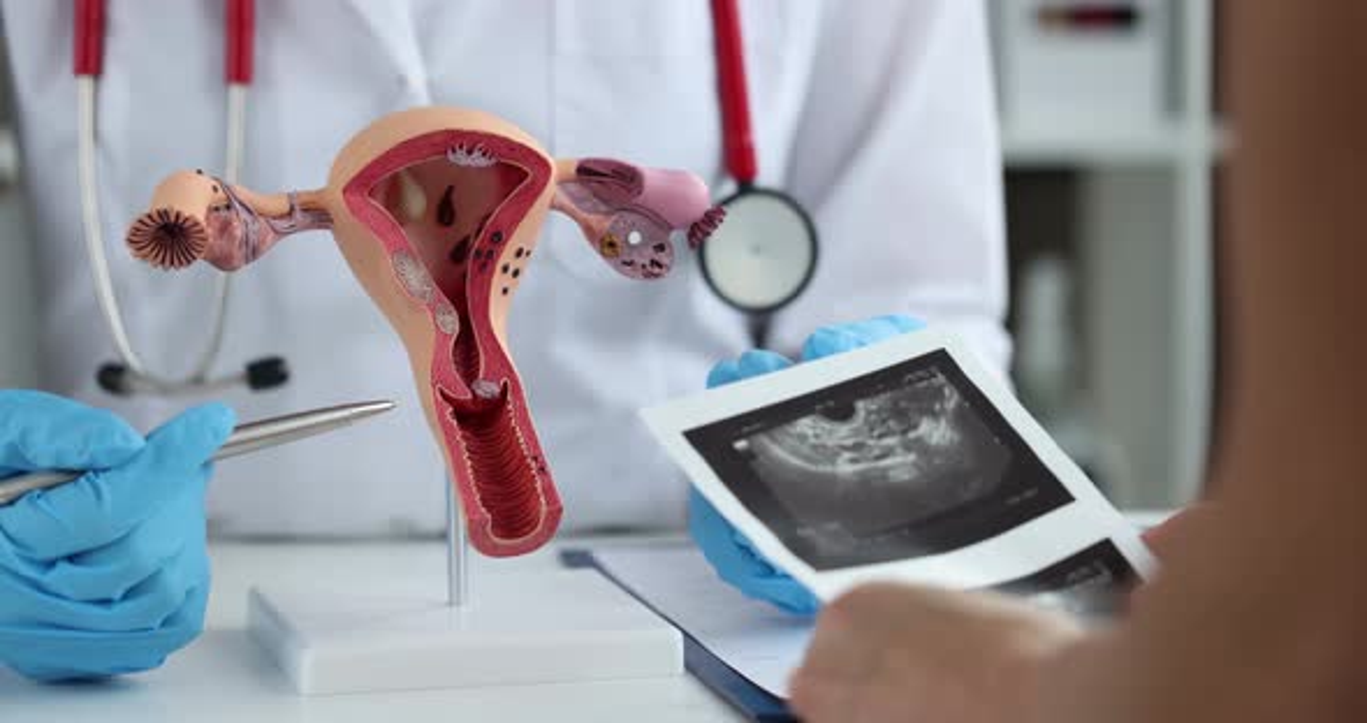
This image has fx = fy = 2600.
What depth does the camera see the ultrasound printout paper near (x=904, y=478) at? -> Approximately 81.2 centimeters
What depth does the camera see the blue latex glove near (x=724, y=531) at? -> Approximately 90.3 centimeters
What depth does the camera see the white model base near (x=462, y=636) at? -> Approximately 81.6 centimeters
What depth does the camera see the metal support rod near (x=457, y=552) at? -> Approximately 85.6 centimeters
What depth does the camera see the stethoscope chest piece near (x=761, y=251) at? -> Approximately 106.4 centimeters
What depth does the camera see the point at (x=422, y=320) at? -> Approximately 83.3 centimeters
